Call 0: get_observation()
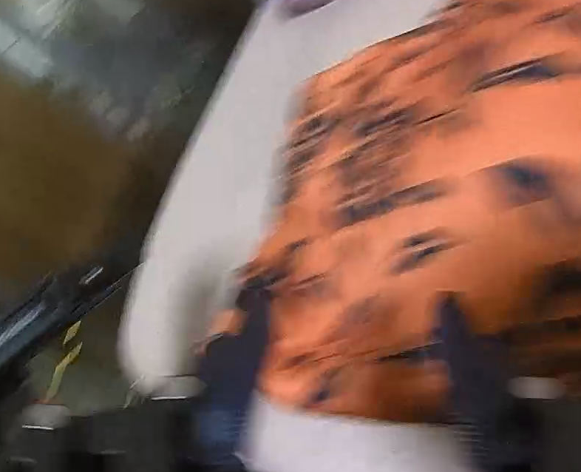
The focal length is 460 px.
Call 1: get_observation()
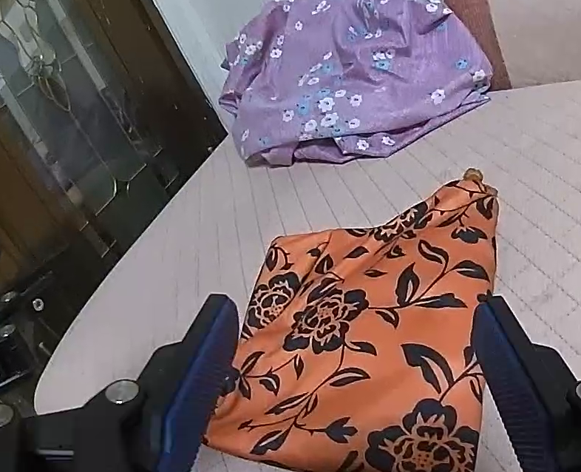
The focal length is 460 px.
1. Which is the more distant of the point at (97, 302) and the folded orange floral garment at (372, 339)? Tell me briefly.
The point at (97, 302) is farther.
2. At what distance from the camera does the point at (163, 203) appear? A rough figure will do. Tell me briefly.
1.22 m or so.
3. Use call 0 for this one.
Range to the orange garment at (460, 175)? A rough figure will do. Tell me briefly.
Estimated at 0.19 m.
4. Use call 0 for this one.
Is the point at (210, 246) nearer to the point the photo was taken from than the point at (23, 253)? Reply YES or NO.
YES
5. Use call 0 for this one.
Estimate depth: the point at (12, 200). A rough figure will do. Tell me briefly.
Looks like 0.82 m.
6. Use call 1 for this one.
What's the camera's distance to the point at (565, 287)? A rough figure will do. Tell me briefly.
Close to 0.33 m.
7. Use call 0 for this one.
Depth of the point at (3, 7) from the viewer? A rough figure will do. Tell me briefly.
That's 0.77 m.
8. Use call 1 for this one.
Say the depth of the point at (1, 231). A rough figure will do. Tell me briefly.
Estimated at 0.87 m.
